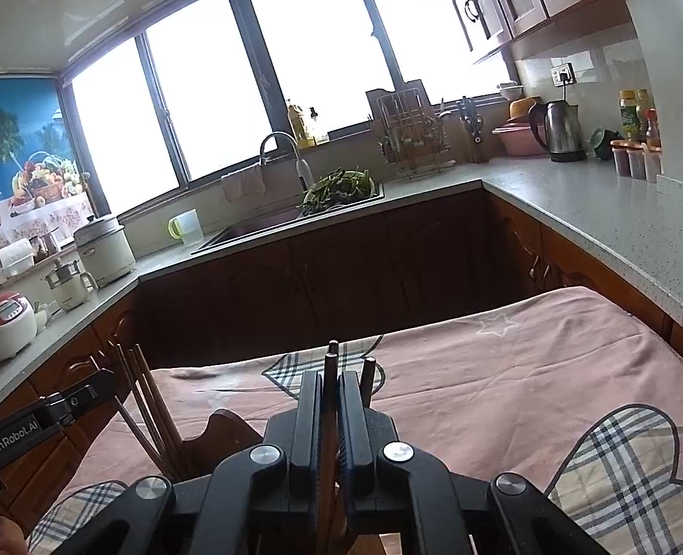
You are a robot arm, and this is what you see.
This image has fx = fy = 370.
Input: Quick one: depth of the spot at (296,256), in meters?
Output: Approx. 1.341 m.
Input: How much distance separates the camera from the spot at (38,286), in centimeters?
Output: Approx. 130.9 cm.
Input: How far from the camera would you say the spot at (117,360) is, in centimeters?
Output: Approx. 120.2 cm.
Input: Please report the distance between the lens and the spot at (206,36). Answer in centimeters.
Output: Approx. 171.6 cm.
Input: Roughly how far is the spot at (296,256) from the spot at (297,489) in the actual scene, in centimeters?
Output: Approx. 128.5 cm.
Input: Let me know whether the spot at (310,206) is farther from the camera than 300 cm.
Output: No.
